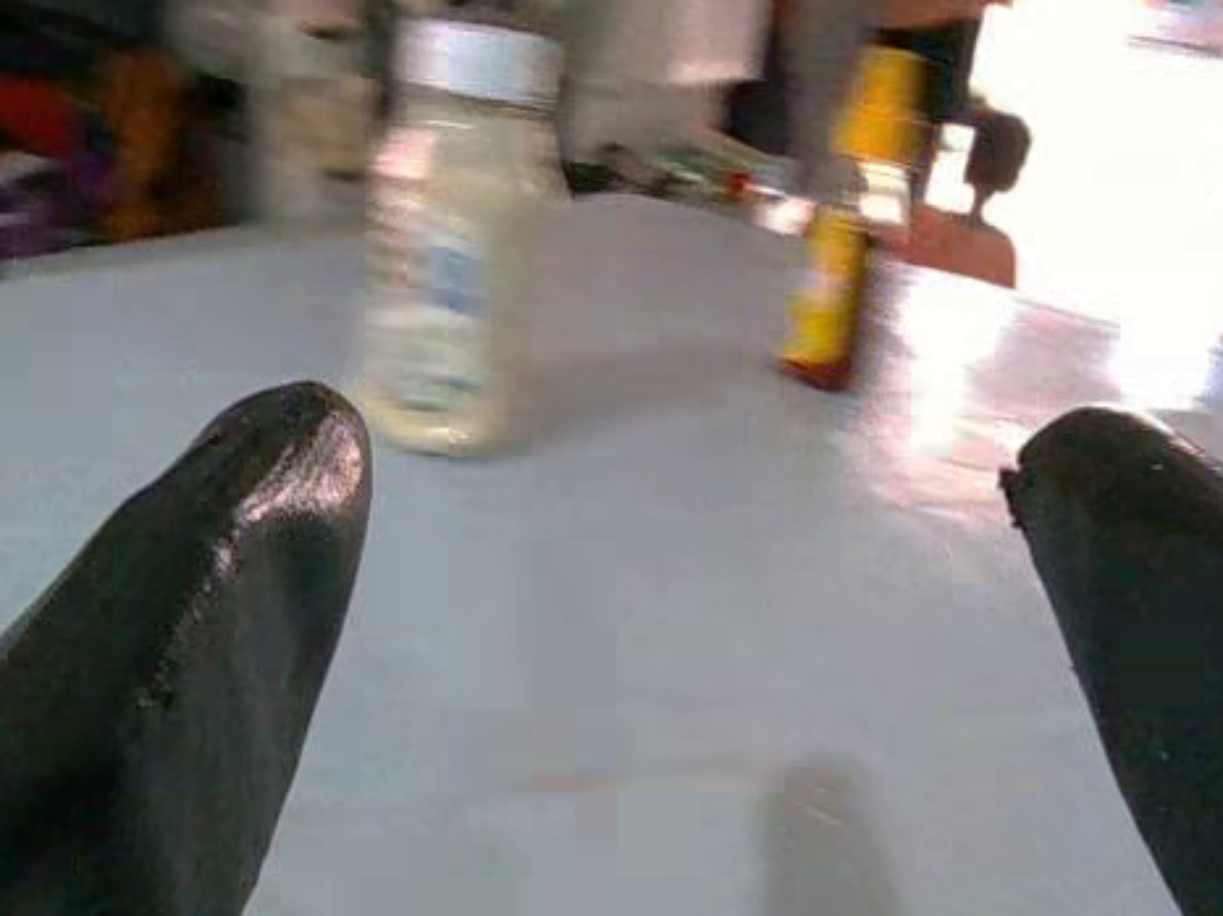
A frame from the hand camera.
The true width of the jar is 0.053 m.
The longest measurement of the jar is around 0.140 m.
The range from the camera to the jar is 0.338 m.
